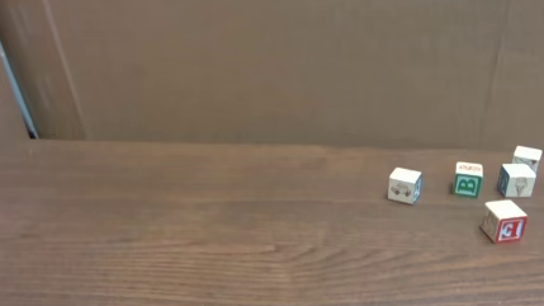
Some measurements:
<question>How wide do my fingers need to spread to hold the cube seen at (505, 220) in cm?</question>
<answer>3.9</answer>
